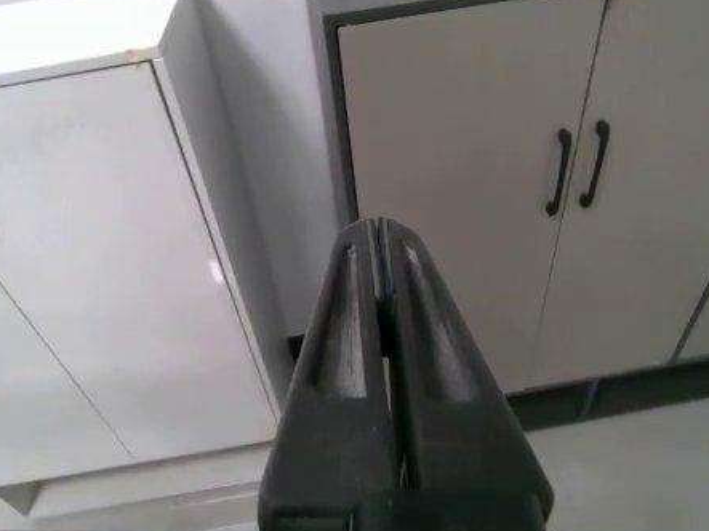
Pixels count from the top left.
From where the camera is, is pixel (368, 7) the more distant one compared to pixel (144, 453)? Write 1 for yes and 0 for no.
0

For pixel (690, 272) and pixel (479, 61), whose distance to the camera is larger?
Seen from the camera, of pixel (690, 272) and pixel (479, 61) the further one is pixel (690, 272).

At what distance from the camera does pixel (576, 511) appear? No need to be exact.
The range from the camera to pixel (576, 511) is 39 inches.

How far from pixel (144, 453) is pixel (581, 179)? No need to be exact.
The actual distance between pixel (581, 179) and pixel (144, 453) is close to 38 inches.

